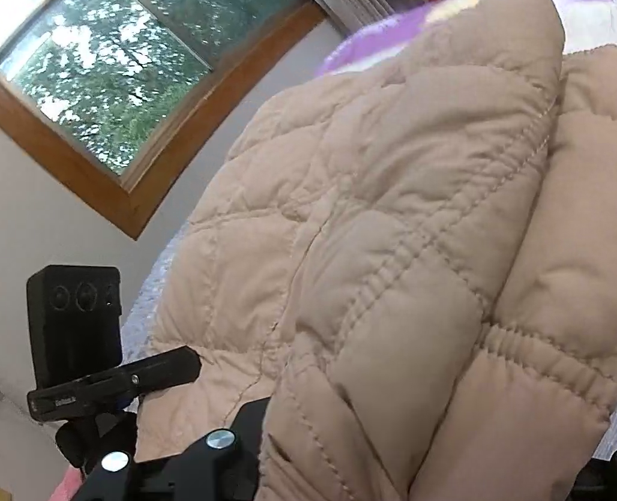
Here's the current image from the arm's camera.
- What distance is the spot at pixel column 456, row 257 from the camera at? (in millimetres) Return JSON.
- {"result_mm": 71}
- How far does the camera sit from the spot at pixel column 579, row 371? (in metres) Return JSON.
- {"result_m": 0.052}
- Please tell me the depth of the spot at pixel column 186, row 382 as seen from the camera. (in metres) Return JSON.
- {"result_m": 0.186}
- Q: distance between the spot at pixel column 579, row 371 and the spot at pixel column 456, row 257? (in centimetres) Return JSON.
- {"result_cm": 3.5}
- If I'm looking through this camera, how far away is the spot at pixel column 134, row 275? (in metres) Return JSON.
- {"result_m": 1.364}
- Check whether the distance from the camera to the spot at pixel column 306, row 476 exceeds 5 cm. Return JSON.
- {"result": true}
